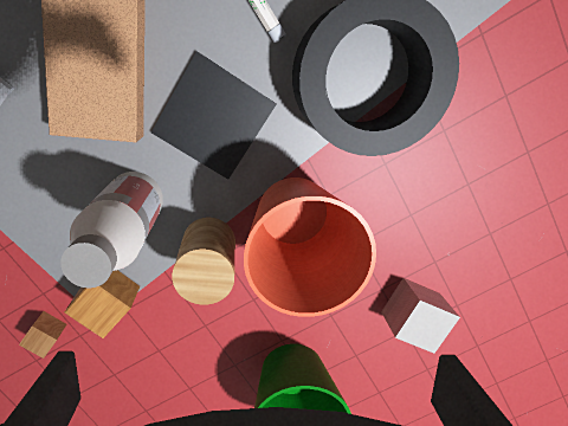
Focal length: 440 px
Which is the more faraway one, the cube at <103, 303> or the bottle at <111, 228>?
The cube, by depth.
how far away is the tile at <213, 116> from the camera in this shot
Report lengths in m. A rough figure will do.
I'd estimate 0.36 metres.
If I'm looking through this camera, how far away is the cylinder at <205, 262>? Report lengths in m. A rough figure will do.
About 0.33 metres.
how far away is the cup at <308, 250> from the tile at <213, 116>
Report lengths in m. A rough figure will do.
0.14 metres
